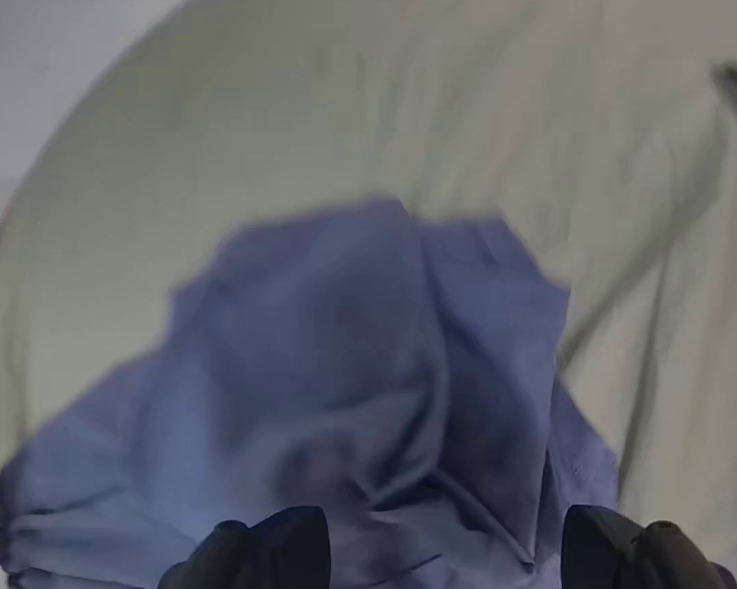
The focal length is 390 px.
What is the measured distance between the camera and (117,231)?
0.366 metres

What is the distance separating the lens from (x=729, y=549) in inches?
3.39

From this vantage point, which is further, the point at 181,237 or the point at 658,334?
the point at 181,237

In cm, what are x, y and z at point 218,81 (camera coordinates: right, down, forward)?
(-17.5, -24.1, 38.3)

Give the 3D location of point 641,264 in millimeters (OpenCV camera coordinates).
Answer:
(122, -18, 146)

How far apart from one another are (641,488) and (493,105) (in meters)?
0.221

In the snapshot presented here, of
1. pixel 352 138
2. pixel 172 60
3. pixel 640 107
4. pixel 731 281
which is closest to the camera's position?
pixel 731 281

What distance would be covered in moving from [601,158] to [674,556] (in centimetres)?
18.7

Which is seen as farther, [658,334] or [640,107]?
[640,107]

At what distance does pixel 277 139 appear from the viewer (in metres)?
0.284

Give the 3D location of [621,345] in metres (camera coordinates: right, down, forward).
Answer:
(0.107, 0.019, 0.139)

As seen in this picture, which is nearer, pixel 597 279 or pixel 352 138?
pixel 597 279

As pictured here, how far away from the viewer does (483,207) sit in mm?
190

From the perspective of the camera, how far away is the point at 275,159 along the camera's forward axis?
27.5cm

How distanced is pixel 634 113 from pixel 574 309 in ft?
0.424

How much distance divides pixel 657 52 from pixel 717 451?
0.251 meters

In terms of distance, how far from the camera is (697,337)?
0.405 feet

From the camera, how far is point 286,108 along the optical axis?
0.971 ft

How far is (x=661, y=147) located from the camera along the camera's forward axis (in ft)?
0.521

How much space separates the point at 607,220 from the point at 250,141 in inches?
10.53

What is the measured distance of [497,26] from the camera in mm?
238

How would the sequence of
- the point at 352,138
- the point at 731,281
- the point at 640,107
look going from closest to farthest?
1. the point at 731,281
2. the point at 640,107
3. the point at 352,138

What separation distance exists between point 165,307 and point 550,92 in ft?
0.987
